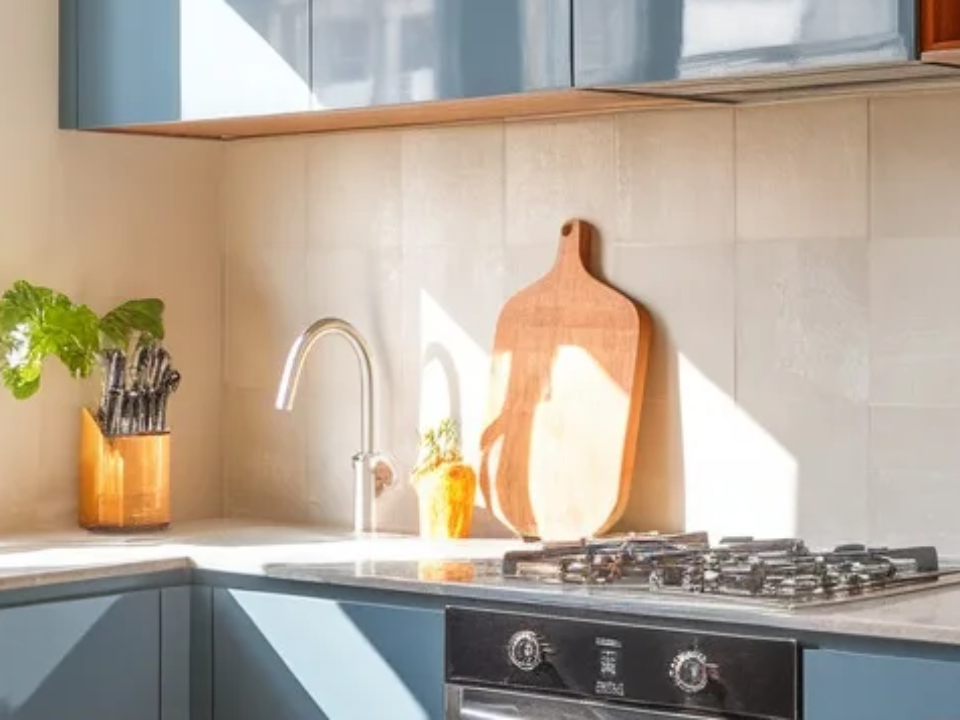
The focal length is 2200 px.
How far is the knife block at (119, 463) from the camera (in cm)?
410.9
